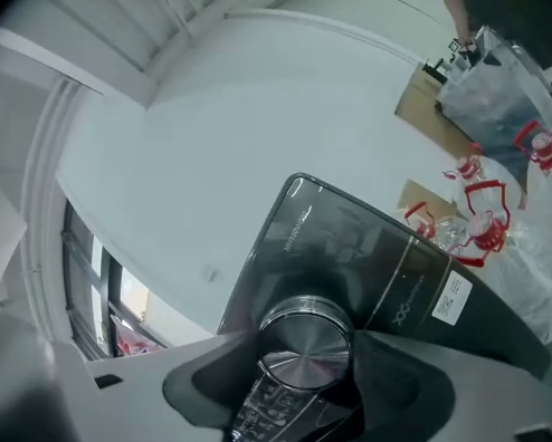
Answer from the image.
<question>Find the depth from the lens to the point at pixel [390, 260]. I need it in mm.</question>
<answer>About 95 mm.</answer>
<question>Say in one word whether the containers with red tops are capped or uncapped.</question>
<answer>Capped</answer>
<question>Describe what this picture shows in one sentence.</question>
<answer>A gripper with dark fingertips is at a round metallic knob on a glossy dark appliance, with clear plastic containers with red handles standing nearby against a pale background.</answer>
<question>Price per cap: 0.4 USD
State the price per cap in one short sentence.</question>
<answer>The price per cap is 0.4 USD.</answer>
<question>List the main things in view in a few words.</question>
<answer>Dark glossy appliance, metallic knob, clear containers with red handles, cardboard, plastic bag, gripper fingers</answer>
